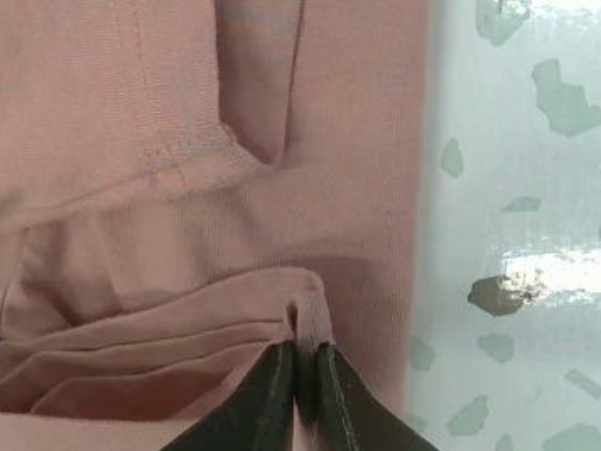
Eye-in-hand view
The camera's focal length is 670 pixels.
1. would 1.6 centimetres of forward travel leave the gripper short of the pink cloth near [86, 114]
yes
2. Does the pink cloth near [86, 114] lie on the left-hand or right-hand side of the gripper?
Left!
